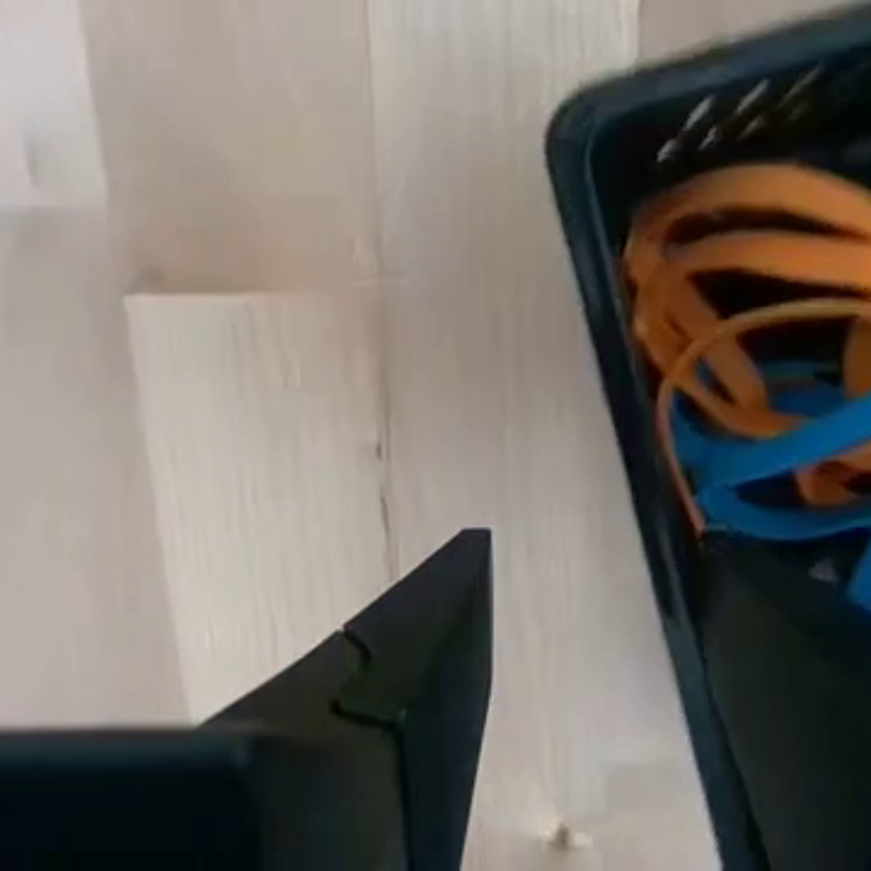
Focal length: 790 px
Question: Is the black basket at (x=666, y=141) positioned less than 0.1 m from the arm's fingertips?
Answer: yep

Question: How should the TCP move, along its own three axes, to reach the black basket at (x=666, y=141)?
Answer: right by 0.007 m; up by 0.055 m; forward by 0.016 m

